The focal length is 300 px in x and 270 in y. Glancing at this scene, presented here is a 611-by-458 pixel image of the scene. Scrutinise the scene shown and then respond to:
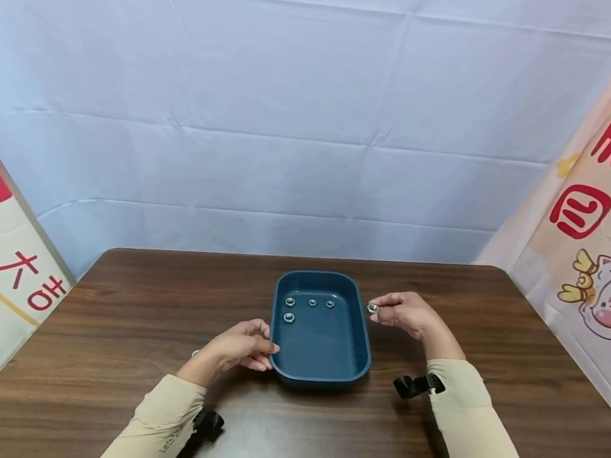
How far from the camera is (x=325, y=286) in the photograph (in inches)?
25.99

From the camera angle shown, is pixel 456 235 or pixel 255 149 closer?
pixel 255 149

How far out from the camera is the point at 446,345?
1.407 ft

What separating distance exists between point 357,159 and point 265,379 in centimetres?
46.8

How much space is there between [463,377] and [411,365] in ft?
0.521

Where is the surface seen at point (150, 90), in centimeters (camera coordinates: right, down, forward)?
(-25.9, -25.8, 50.4)

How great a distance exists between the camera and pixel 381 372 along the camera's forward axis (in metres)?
0.535

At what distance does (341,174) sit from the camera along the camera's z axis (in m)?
0.609

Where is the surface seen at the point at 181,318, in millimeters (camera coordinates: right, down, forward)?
(-249, 200, 609)

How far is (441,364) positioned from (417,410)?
0.420 feet

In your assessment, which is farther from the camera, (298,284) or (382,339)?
(298,284)

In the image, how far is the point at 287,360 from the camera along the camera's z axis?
0.533m

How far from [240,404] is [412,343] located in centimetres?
32.8

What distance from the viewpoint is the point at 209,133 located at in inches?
21.75

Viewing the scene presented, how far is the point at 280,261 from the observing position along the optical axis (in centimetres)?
78.7

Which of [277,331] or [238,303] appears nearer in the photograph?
[277,331]

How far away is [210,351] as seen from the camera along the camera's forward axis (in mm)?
425

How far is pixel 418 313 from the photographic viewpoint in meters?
0.473

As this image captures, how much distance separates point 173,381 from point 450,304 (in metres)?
0.561

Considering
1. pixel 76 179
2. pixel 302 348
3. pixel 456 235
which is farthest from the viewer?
pixel 456 235

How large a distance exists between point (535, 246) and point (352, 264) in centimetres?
41.7

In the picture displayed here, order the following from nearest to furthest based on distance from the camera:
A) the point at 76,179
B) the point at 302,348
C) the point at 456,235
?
the point at 302,348
the point at 76,179
the point at 456,235

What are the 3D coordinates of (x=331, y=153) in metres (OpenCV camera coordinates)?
(0.049, -0.159, 0.576)
